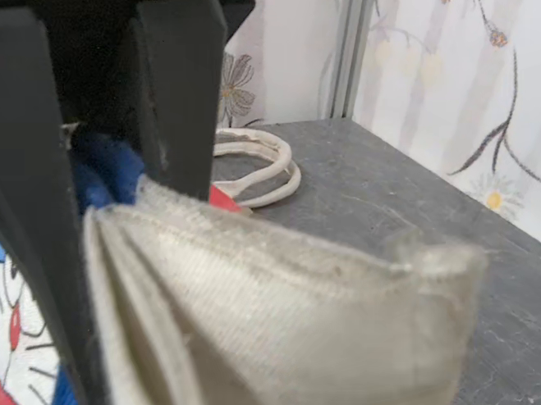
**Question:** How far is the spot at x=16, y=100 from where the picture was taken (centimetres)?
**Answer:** 9.6 centimetres.

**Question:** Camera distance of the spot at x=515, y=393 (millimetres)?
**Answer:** 431 millimetres.

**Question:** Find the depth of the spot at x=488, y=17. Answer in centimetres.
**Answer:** 69.9 centimetres.

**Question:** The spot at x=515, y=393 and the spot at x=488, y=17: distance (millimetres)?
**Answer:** 440 millimetres.

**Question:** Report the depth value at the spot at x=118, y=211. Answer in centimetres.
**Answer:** 10.2 centimetres.

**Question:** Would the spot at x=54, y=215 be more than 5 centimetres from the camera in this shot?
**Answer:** Yes.

